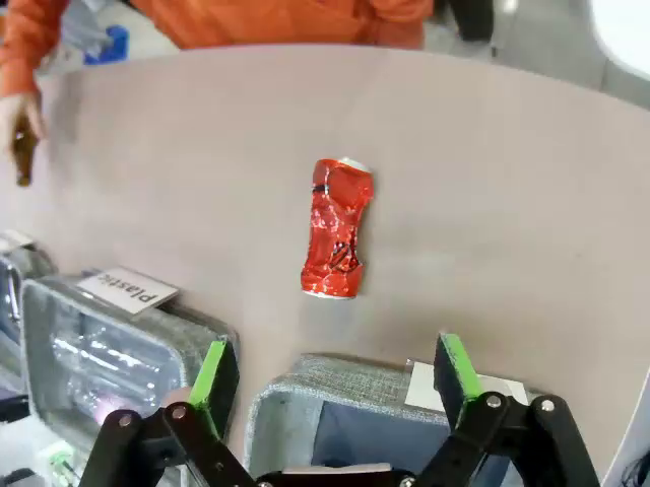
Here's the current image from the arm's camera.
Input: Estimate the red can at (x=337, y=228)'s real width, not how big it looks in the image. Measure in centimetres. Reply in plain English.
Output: The real width of the red can at (x=337, y=228) is roughly 5 cm.
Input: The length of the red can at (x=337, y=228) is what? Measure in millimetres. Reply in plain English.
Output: The span of the red can at (x=337, y=228) along its longest direction is 124 mm.
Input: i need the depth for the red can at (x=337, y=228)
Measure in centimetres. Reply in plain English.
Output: The range from the camera to the red can at (x=337, y=228) is 32 cm.
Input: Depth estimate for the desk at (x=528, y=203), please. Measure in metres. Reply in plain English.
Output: The depth of the desk at (x=528, y=203) is 0.31 m.
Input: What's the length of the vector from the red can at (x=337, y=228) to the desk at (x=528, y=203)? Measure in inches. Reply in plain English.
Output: Measured point to point, the red can at (x=337, y=228) and the desk at (x=528, y=203) are 7 in apart.
